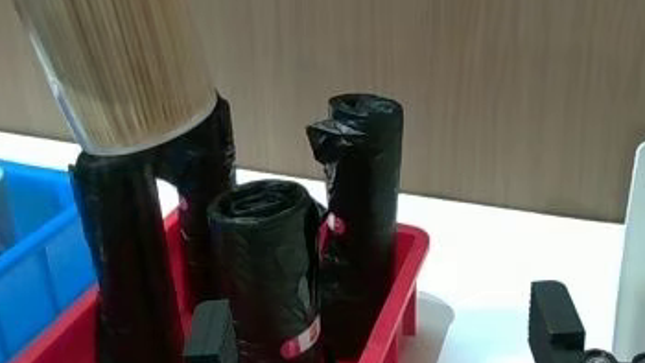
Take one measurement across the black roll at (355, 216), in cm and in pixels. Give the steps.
Real size ~ 16.4 cm
Opposite edges: (355, 94), (355, 356)
Size in pixels = 356 - 94 = 262 px
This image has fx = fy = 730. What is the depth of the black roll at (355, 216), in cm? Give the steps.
Distance = focal length * real size / size in pixels = 730 * 16.4 / 262 = 45.7 cm
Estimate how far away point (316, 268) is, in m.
0.343
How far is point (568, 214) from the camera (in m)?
0.626
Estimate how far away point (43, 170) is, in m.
0.552
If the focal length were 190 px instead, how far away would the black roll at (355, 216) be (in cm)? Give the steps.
Distance = focal length * real size / size in pixels = 190 * 16.4 / 262 = 11.9 cm
